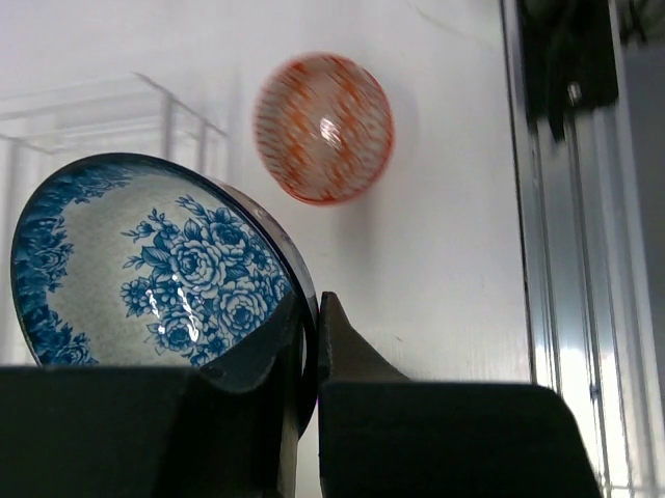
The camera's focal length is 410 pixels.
> Out of the point at (x=291, y=312) and the point at (x=118, y=314), which one is the farther away?
A) the point at (x=118, y=314)
B) the point at (x=291, y=312)
A
> What's the straight distance from the point at (x=357, y=302) over to the point at (x=567, y=221)?
A) 419 millimeters
B) 93 millimeters
C) 44 millimeters
D) 197 millimeters
D
> How far is the point at (x=646, y=461) located from the point at (x=550, y=238)?
A) 186 millimeters
B) 99 millimeters
A
> How far does the camera sit from the point at (x=567, y=221)?
A) 241 millimeters
B) 168 millimeters
C) 345 millimeters
C
> what depth is the point at (x=550, y=238) at
A) 218 millimeters
B) 348 millimeters
B
> Distance, the point at (x=411, y=324) to the point at (x=291, y=312)?
A) 169 millimeters
B) 736 millimeters
C) 276 millimeters
D) 450 millimeters
C
> Depth to the point at (x=646, y=461), please.
A) 312 millimeters
B) 516 millimeters
A
